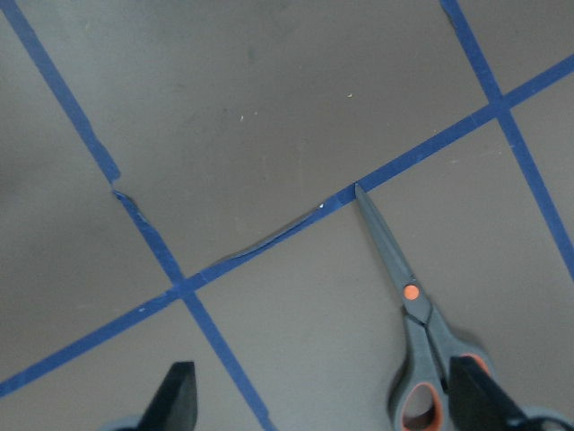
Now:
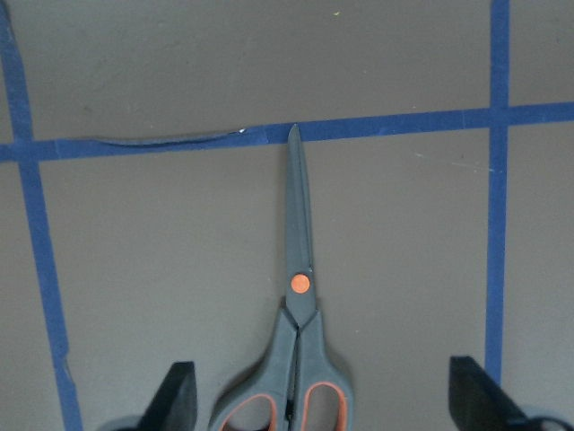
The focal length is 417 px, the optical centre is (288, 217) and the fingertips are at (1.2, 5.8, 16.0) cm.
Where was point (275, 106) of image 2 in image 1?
[336, 178]
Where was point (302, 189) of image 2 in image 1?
[381, 225]
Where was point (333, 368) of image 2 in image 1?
[463, 342]
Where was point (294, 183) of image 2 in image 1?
[374, 224]
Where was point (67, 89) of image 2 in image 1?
[193, 234]
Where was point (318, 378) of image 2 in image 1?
[456, 354]
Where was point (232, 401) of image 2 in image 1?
[400, 398]
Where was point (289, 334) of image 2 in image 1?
[419, 331]
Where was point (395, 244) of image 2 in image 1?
[466, 232]
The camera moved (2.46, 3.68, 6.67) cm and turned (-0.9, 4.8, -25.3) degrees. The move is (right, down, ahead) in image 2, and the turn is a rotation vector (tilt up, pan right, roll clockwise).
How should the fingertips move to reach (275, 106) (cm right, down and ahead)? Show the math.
Match in image 1: (336, 178)
Lens distortion: small
With the camera's turn undone = (336, 178) rotated by (0.9, -4.8, 25.3) degrees = (315, 188)
Shift in y = 188 - 106 = 82 px
Pixels from centre = 188 - 217 = -29 px
Depth = (focal length × move down - pixels from centre × move ahead) / shift = (417 × 3.68 - (-29) × 6.67) / 82 = (1534.56 - (-193.43)) / 82 = 1727.99 / 82 = 21.1 cm
Right of the camera = (x - centre x) × depth / focal length = (275 - 288) × 21.1 / 417 = -0.7 cm
Down from the camera = (y - centre y) × depth / focal length = (106 - 217) × 21.1 / 417 = -5.6 cm
Offset = (right, down, depth) - fingertips = (-0.7, -5.6, 21.1) - (1.2, 5.8, 16.0) = (-1.9, -11.4, 5.1) cm
Is that point where the fingertips would close? no
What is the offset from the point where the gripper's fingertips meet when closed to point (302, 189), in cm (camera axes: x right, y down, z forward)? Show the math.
Match in image 1: (381, 225)
Lens distortion: small
With the camera's turn undone = (381, 225) rotated by (0.9, -4.8, 25.3) degrees = (335, 249)
Shift in y = 249 - 189 = 60 px
Pixels from centre = 249 - 217 = 32 px
Depth = (focal length × move down - pixels from centre × move ahead) / shift = (417 × 3.68 - 32 × 6.67) / 60 = (1534.56 - 213.44) / 60 = 1321.12 / 60 = 22.0 cm
Right of the camera = (x - centre x) × depth / focal length = (302 - 288) × 22.0 / 417 = 0.7 cm
Down from the camera = (y - centre y) × depth / focal length = (189 - 217) × 22.0 / 417 = -1.5 cm
Offset = (right, down, depth) - fingertips = (0.7, -1.5, 22.0) - (1.2, 5.8, 16.0) = (-0.5, -7.3, 6.0) cm
Is that point where the fingertips would close? no
